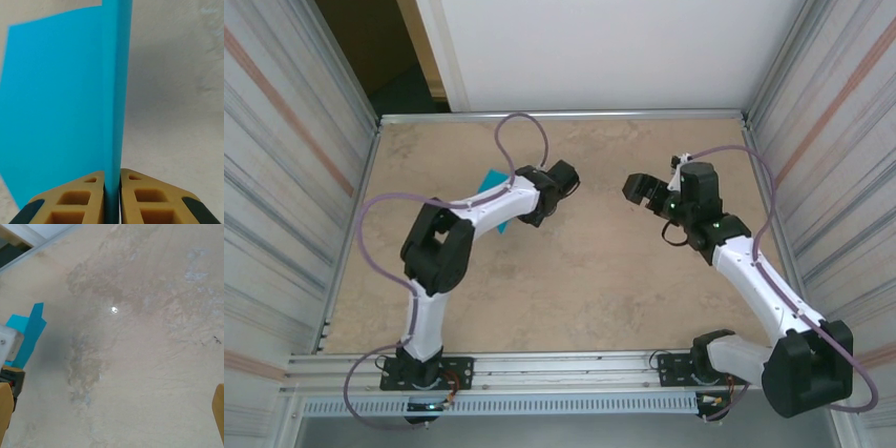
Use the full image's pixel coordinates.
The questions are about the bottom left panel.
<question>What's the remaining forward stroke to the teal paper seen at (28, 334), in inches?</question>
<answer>Roughly 10.4in ahead of the tips.</answer>
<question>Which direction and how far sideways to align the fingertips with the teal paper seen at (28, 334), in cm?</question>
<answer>15.5cm left or so.</answer>
